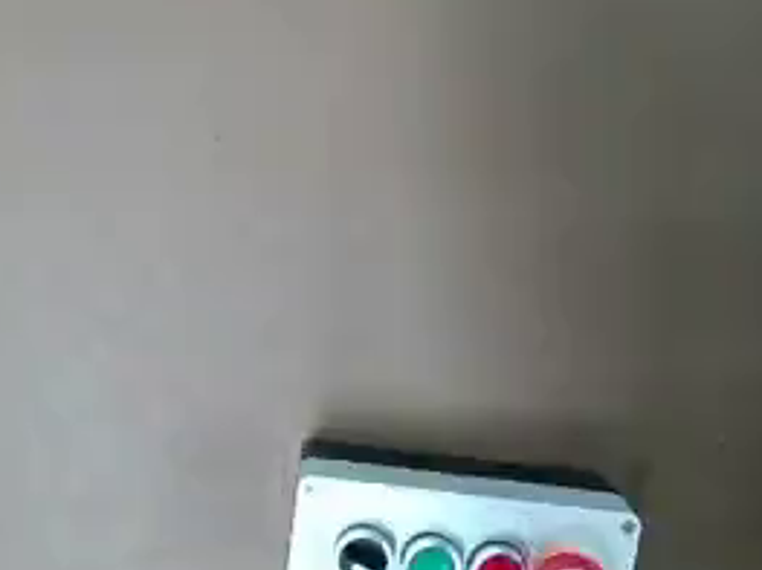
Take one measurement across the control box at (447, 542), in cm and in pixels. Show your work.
Actual size ≈ 16.8 cm
Endpoints: (295, 525), (631, 564)
Size in the image = √((631 - 295)² + (564 - 525)²) = 338 px
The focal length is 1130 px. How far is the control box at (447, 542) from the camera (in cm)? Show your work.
Distance = focal length · actual size / size in the image = 1130 · 16.8 / 338 = 56.2 cm
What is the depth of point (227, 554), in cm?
62.9
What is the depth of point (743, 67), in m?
0.581
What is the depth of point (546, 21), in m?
0.578
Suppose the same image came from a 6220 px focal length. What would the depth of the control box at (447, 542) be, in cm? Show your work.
Distance = focal length · actual size / size in the image = 6220 · 16.8 / 338 = 309.2 cm
